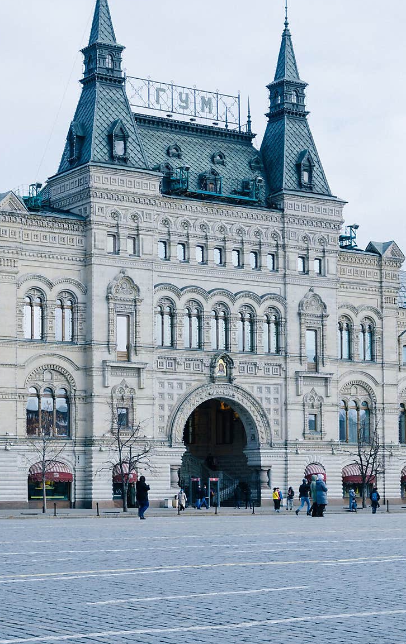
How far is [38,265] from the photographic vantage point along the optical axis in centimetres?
7101

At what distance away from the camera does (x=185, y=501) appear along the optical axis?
6824 centimetres

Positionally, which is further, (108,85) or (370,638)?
(108,85)

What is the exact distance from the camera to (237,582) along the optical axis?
19527 mm

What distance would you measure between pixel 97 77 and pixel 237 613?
62.9 m

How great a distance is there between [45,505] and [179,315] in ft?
57.2

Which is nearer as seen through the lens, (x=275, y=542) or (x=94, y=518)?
(x=275, y=542)

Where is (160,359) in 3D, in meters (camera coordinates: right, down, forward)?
(-2.65, 2.35, 75.09)

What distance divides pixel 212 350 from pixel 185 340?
204 cm

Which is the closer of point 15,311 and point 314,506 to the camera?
point 314,506

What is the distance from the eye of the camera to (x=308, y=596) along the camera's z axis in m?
17.5

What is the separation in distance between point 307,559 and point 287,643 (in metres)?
11.4

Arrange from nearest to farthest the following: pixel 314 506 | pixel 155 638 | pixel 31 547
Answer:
pixel 155 638 → pixel 31 547 → pixel 314 506

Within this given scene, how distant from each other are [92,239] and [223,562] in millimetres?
49956

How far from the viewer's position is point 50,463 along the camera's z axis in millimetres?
70212

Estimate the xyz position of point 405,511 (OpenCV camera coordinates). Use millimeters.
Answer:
(11985, 11238, 70860)

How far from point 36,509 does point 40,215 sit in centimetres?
1728

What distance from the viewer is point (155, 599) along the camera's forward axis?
17.2 m

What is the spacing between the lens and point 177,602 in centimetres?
1684

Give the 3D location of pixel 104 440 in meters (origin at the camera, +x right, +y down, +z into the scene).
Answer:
(-5.89, 7.14, 71.74)

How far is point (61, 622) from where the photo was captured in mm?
14793

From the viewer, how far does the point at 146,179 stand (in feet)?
244

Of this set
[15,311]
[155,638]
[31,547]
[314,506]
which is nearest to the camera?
[155,638]
